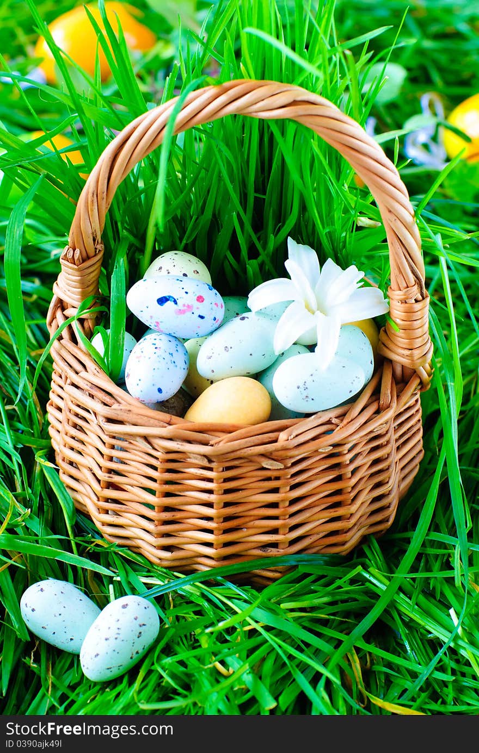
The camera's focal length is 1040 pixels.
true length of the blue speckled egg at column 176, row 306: 3.3 centimeters
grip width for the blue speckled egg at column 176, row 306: 1.9 centimeters
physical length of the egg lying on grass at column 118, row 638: 3.0 centimeters
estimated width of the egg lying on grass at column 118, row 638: 1.9 centimeters
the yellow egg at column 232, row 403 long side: 2.7 centimeters
